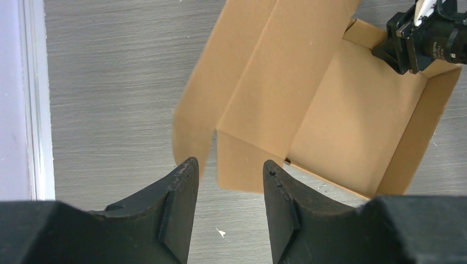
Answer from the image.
Is the cardboard at pixel (341, 125) less than 20cm from the gripper's fingertips? True or false?
Answer:
false
